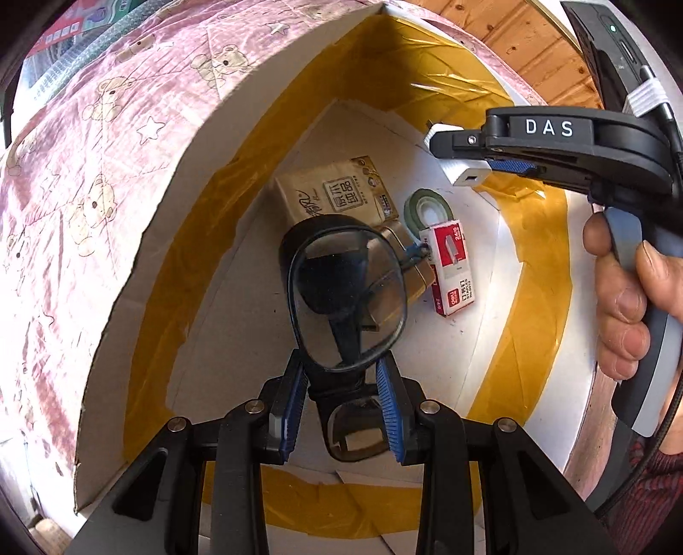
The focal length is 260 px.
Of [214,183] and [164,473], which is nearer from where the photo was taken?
[164,473]

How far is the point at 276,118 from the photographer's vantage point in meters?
0.108

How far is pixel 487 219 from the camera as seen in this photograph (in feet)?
0.810

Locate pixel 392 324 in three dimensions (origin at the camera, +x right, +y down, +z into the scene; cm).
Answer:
(2.2, 1.5, 11.2)

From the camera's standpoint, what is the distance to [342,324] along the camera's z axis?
10.7 centimetres

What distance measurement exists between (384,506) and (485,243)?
0.831 feet

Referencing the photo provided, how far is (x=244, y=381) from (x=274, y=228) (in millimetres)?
106

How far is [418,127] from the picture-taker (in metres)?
0.205

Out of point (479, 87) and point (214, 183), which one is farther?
point (479, 87)

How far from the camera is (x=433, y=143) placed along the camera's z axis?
0.146 m

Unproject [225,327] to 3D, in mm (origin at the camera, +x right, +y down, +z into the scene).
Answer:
(-76, 25, 159)

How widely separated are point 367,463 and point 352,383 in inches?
4.68

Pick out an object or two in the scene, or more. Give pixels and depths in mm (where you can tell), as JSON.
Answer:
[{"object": "white charger", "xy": [463, 168], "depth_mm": 139}, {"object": "staple box", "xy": [450, 264], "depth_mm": 193}, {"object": "green tape roll", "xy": [427, 208], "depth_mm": 211}, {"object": "glasses", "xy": [348, 294]}, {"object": "tissue pack", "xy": [337, 190], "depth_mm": 167}]

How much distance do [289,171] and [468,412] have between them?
24.8 cm

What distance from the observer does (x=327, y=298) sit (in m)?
0.106

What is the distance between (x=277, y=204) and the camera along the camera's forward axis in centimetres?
16.5

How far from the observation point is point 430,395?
200 mm

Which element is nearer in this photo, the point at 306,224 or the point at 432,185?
the point at 306,224
